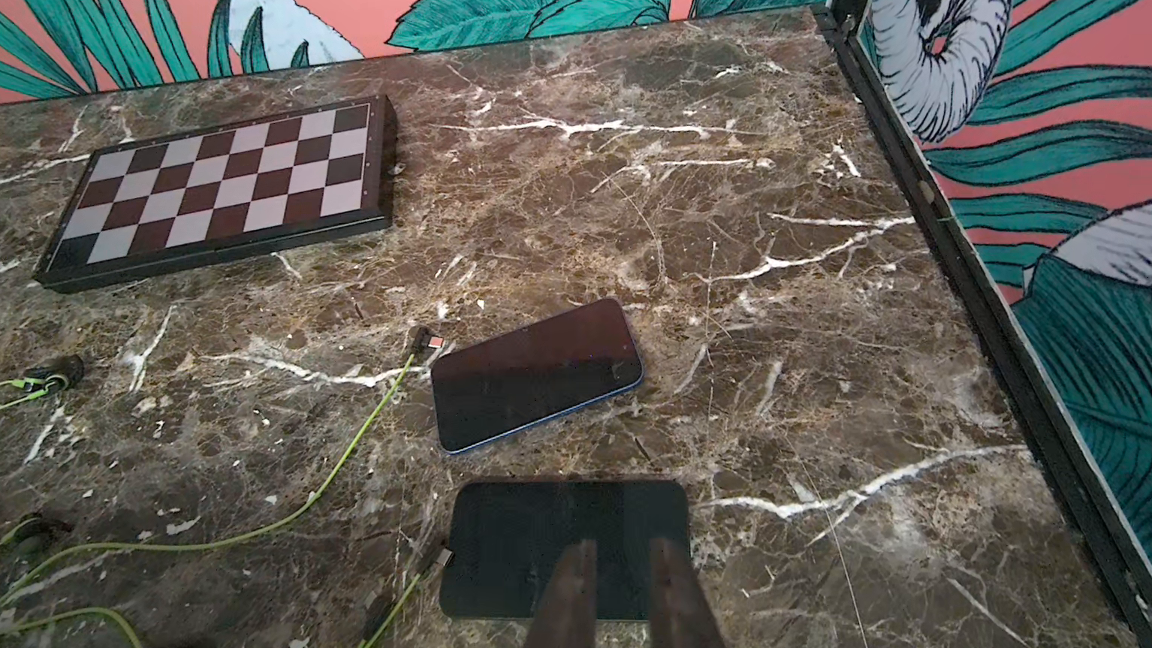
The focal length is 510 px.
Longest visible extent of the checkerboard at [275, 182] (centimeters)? 28.6 cm
